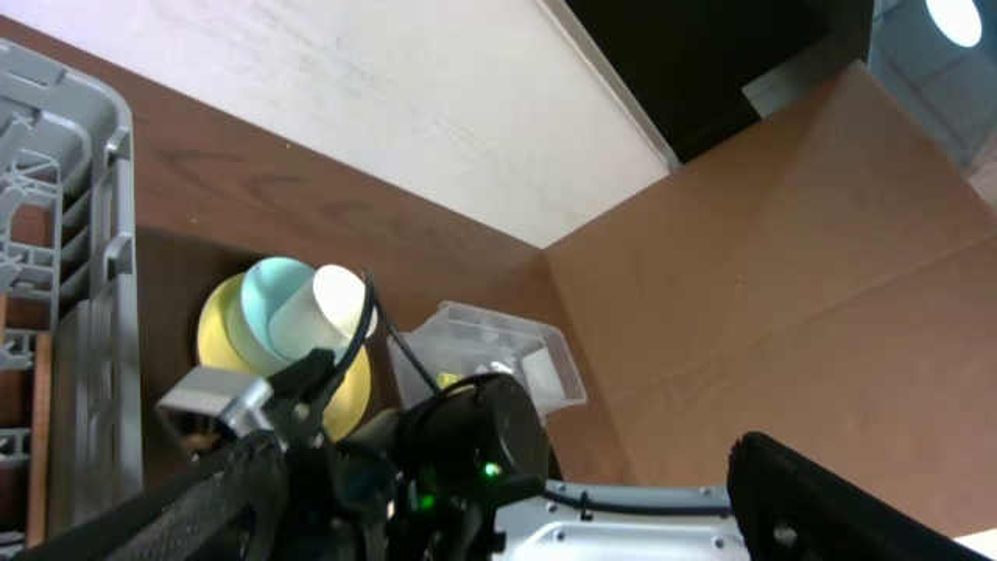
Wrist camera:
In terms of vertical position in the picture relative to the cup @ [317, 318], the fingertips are further down.
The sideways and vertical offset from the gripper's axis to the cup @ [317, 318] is 16.5 cm to the left and 15.6 cm down.
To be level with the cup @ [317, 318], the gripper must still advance 31.9 cm.
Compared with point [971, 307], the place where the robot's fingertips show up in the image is lower.
